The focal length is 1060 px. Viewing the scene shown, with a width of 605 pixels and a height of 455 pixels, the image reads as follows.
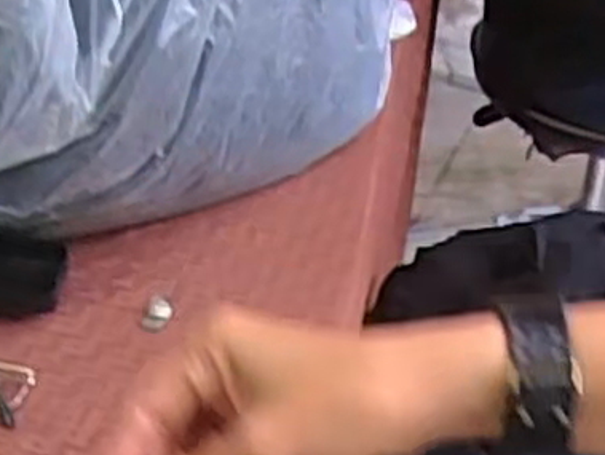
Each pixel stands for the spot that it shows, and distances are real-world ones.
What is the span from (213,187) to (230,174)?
0.014 meters

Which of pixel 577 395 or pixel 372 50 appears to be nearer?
pixel 577 395

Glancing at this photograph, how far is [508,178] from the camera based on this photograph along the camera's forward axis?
5.355 ft

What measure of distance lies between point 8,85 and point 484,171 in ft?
3.820

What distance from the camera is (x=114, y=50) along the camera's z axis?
0.560 m

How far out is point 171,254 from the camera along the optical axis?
0.681m

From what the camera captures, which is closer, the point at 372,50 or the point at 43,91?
the point at 43,91

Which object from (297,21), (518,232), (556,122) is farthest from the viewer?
(556,122)

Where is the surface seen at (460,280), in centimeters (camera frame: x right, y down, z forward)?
(11.4, 3.8, 77.6)

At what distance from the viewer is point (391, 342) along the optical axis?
1.298ft

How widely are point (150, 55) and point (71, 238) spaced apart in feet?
0.508

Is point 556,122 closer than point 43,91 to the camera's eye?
No

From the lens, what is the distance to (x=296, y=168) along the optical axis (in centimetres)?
72.2

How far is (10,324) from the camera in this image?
2.066 ft

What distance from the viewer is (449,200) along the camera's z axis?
64.46 inches

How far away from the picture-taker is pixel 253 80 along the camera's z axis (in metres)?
0.651

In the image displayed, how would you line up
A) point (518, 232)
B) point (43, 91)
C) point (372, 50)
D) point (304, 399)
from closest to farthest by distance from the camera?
point (304, 399)
point (43, 91)
point (372, 50)
point (518, 232)

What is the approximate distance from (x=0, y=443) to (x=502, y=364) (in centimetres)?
28.6

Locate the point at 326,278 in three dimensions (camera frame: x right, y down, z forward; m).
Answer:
(0.015, 0.032, 0.663)

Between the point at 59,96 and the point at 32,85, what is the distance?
1.22 inches

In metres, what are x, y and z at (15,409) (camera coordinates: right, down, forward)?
(-0.159, 0.101, 0.577)

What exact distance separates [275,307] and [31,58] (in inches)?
8.56

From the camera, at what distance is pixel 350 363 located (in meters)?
0.389
